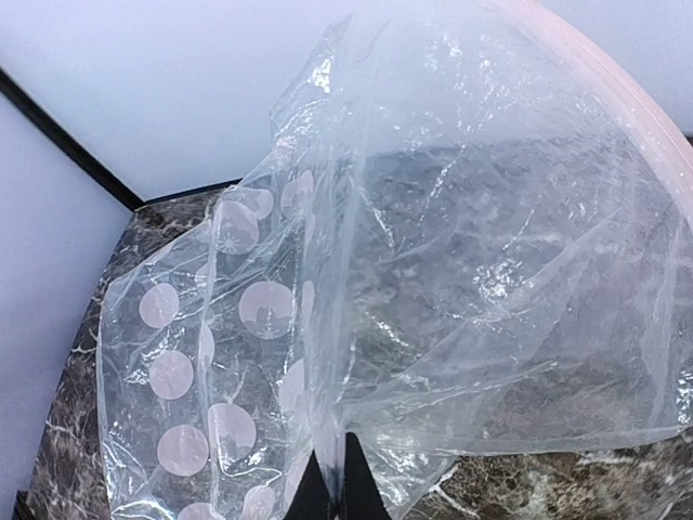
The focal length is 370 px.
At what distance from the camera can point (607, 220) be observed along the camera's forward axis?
29.2 centimetres

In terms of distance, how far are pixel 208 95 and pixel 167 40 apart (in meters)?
0.11

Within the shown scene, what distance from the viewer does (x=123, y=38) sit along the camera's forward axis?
1.334 feet

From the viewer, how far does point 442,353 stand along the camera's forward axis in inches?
11.37

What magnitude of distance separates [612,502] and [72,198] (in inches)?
38.18

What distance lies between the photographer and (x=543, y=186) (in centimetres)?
33.4

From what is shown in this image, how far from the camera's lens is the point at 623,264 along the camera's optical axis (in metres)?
0.27

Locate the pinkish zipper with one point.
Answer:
(639,114)

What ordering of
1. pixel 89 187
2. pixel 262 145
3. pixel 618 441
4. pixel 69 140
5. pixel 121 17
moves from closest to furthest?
pixel 618 441, pixel 121 17, pixel 262 145, pixel 69 140, pixel 89 187

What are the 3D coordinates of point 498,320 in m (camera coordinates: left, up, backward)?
(-0.135, -0.049, -0.287)

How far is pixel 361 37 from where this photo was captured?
14.30 inches

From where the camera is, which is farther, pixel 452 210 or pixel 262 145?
pixel 262 145

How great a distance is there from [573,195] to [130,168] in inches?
30.76

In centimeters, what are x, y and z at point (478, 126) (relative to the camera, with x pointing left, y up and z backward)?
(-16.1, 15.3, -38.3)

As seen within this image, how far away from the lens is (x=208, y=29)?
38.6cm

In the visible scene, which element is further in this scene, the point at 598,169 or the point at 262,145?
the point at 262,145

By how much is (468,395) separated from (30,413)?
2.591ft

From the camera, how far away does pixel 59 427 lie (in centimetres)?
49.9
